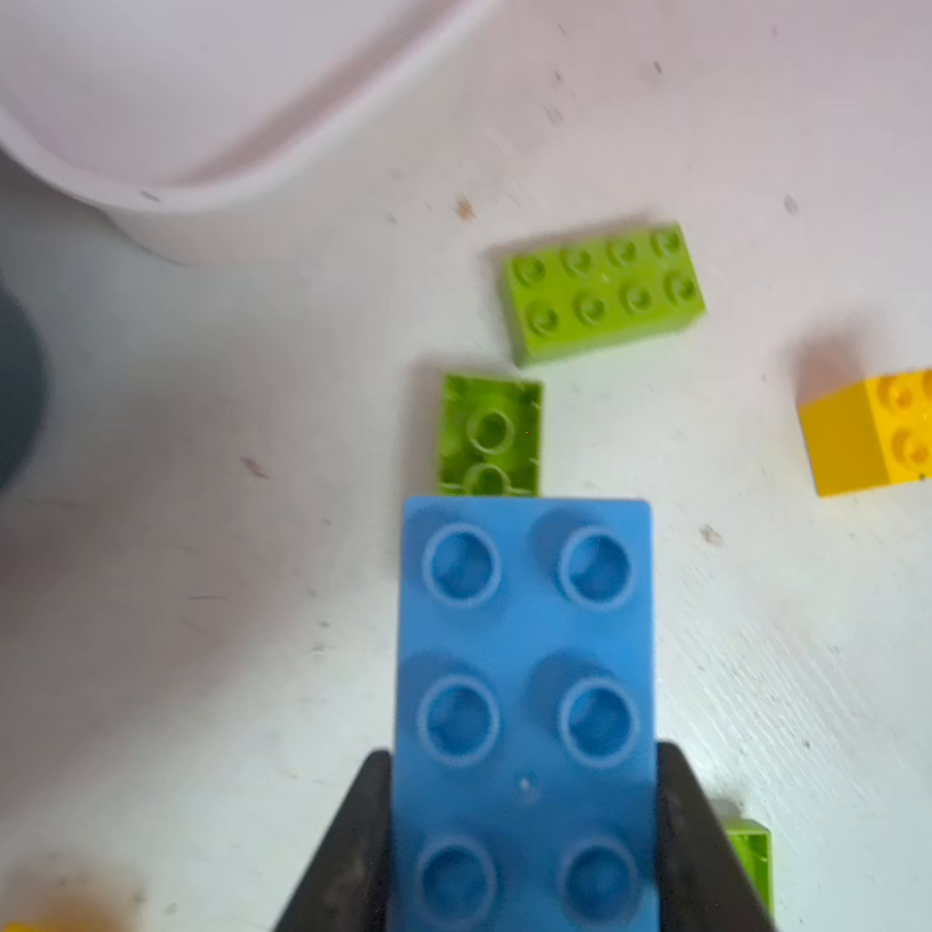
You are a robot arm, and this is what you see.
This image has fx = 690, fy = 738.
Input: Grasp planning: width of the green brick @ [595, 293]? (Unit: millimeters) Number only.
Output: 34
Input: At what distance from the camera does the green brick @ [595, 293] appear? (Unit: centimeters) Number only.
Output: 22.7
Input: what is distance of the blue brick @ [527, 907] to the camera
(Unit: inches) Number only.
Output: 3.1
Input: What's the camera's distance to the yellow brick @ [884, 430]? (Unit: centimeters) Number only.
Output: 21.1
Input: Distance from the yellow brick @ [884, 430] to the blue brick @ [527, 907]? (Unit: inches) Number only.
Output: 7.1
